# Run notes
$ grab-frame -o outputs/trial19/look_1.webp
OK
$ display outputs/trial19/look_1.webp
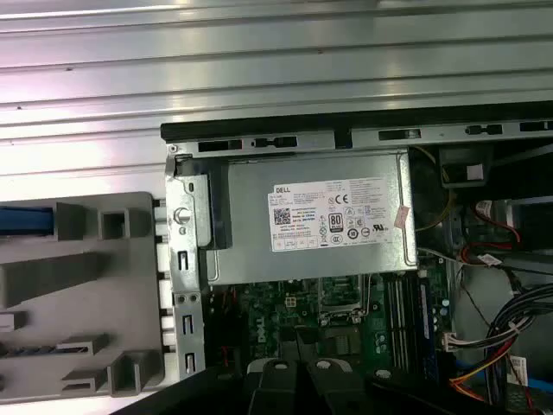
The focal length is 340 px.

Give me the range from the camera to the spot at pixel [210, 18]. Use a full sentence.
The camera sees the spot at pixel [210, 18] at a depth of 15.2 in.
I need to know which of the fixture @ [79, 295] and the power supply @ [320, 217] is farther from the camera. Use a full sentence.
Between the power supply @ [320, 217] and the fixture @ [79, 295], the one that lies farther from the camera is the fixture.
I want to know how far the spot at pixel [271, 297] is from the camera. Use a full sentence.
In camera coordinates, the spot at pixel [271, 297] has a depth of 14.0 in.
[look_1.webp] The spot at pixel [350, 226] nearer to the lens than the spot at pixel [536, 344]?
Yep
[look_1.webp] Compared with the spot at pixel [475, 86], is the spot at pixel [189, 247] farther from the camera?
Nope
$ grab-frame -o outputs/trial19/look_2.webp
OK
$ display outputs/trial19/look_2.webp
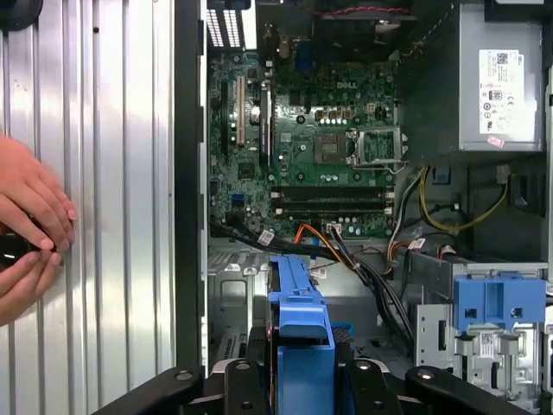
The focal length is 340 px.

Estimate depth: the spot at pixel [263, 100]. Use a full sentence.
The spot at pixel [263, 100] is at a depth of 17.3 in.
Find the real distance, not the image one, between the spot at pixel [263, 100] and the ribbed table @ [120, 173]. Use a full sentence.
Measured point to point, the spot at pixel [263, 100] and the ribbed table @ [120, 173] are 8.6 in apart.
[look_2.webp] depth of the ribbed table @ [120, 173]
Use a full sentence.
The ribbed table @ [120, 173] appears at a camera distance of 18.4 in.
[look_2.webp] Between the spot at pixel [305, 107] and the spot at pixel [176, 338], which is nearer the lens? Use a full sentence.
The nearer to the camera, of the spot at pixel [176, 338] and the spot at pixel [305, 107], is the spot at pixel [176, 338].
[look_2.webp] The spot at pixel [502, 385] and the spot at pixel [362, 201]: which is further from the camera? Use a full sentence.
When the spot at pixel [502, 385] and the spot at pixel [362, 201] are compared by camera distance, the farther is the spot at pixel [362, 201].
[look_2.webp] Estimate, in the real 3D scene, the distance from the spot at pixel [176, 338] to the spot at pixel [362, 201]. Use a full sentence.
Measured point to point, the spot at pixel [176, 338] and the spot at pixel [362, 201] are 11.1 in apart.
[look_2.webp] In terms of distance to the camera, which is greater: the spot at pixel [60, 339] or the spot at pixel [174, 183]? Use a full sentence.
Ranking the spot at pixel [60, 339] and the spot at pixel [174, 183] by depth, the farther comes out as the spot at pixel [60, 339].
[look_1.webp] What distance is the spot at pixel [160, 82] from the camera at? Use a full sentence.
The camera is separated from the spot at pixel [160, 82] by 15.0 in.
